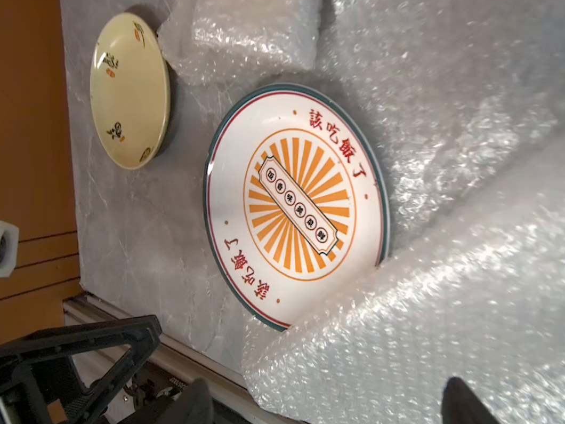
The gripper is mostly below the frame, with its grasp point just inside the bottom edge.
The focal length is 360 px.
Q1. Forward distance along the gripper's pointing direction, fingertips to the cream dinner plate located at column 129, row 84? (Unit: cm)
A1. 36.0 centimetres

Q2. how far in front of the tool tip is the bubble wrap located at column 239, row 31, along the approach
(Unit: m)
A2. 0.198 metres

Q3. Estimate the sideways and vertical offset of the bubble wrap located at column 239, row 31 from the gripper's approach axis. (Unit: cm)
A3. Left: 6.1 centimetres, then up: 7.2 centimetres

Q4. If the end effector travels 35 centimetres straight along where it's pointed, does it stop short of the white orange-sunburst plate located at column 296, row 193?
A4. No

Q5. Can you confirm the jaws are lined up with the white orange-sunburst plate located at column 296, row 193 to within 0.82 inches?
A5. No

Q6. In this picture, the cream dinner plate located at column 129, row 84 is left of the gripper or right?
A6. Left

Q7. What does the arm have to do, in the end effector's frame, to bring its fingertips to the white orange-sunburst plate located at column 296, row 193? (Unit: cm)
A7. Left: 2.8 centimetres, then down: 4.3 centimetres, then forward: 20.2 centimetres

